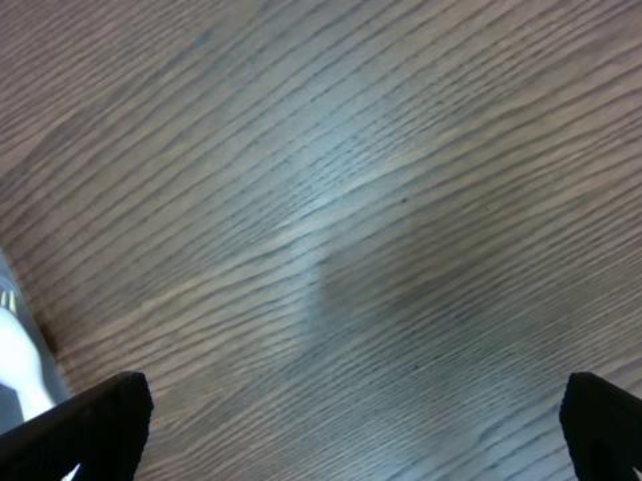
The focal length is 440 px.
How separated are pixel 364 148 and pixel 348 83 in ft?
0.125

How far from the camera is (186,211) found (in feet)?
0.869

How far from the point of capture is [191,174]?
263 millimetres

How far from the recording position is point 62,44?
0.879 feet

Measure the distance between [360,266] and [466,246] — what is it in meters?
0.062

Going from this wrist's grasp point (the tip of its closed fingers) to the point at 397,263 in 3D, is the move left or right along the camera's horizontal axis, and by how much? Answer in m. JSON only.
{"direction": "right", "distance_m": 0.039}

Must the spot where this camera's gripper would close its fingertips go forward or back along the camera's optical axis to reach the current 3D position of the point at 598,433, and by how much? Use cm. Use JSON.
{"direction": "back", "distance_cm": 1.7}

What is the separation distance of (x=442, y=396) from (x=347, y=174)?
0.142 meters

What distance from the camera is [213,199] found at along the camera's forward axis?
0.262 metres

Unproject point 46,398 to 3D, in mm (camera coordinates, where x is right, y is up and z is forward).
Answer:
(-167, -97, 274)

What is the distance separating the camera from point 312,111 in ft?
0.820

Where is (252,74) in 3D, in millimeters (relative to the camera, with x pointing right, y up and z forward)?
(-39, 96, 253)

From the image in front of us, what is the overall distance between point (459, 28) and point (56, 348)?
31.0 centimetres

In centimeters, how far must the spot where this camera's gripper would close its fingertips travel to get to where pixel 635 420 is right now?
5.3

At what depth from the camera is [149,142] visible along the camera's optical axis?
0.869 feet

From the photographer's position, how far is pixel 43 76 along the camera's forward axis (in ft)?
0.889

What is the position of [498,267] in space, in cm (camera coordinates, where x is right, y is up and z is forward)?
(10.2, -1.6, 24.2)

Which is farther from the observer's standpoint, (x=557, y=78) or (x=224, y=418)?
(x=224, y=418)

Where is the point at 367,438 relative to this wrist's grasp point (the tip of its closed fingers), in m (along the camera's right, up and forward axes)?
(0.022, -0.085, 0.165)

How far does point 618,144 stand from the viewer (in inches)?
8.99

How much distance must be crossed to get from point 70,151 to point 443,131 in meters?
0.224

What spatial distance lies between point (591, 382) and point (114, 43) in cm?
29.1

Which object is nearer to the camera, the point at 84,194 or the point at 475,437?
the point at 475,437

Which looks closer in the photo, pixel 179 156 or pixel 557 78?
pixel 557 78

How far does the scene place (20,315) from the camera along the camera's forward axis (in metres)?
0.277
